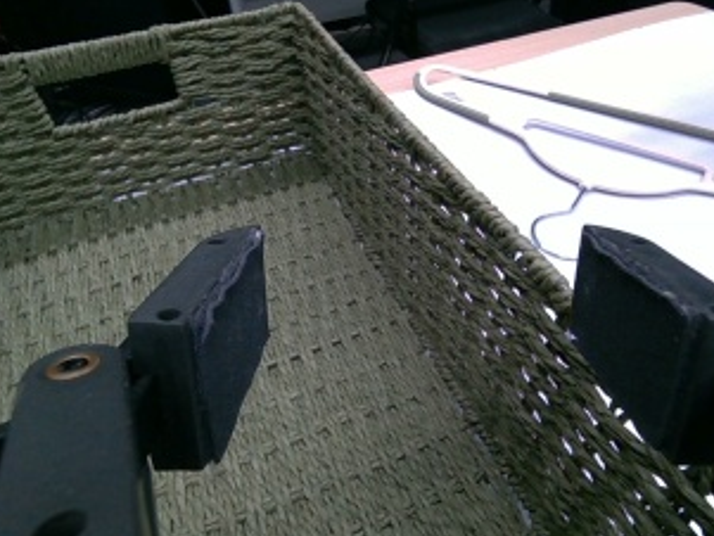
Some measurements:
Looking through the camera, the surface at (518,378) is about 7.7in away.
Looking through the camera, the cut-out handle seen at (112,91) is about 70.8in away.
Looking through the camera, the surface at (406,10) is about 45.5in away.
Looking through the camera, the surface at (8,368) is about 11.6in away.
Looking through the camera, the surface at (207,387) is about 3.1in away.
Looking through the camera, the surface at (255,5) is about 63.5in away.
